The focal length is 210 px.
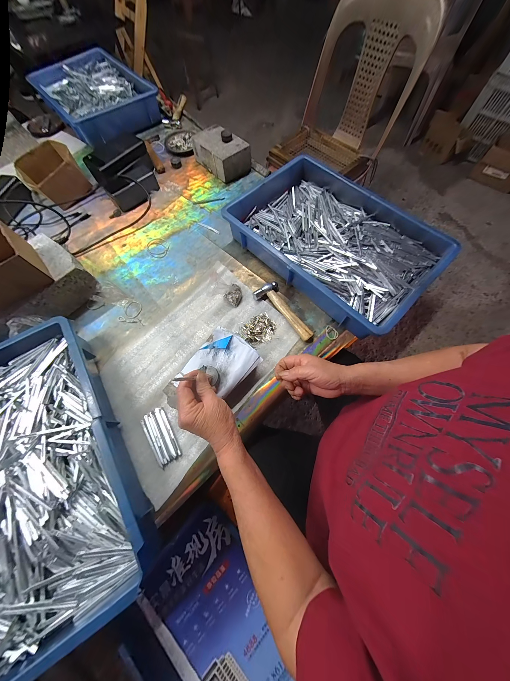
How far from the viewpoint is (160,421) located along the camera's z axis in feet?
1.261

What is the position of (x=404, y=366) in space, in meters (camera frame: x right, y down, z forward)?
(0.223, 0.039, 0.320)

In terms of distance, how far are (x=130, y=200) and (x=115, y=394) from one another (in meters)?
0.502

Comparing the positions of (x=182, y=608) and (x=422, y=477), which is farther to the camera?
(x=182, y=608)

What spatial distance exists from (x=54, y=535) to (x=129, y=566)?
0.110m

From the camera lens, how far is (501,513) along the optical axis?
0.138 m

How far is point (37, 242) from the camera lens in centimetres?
43.7

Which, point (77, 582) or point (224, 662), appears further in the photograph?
point (224, 662)

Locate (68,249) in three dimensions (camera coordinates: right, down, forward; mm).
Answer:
(-457, -223, 526)

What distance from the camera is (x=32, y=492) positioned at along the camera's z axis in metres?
0.302

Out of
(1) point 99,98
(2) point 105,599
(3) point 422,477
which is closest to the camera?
(3) point 422,477

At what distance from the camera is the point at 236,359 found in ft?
1.276

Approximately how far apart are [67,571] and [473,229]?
1.799m

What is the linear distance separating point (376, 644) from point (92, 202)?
0.892 m

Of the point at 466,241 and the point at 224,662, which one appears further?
the point at 466,241

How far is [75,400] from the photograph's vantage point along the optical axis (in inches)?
14.32

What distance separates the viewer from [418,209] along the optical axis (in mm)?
1178

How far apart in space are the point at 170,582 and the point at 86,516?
1.212ft

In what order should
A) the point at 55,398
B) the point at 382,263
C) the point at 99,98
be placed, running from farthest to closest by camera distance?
the point at 99,98 → the point at 382,263 → the point at 55,398

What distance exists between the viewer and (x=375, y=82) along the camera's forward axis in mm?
727

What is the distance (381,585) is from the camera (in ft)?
0.513

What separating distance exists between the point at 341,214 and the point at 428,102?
45.78 inches

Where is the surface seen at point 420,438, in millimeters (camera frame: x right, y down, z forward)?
(162, 95, 209)
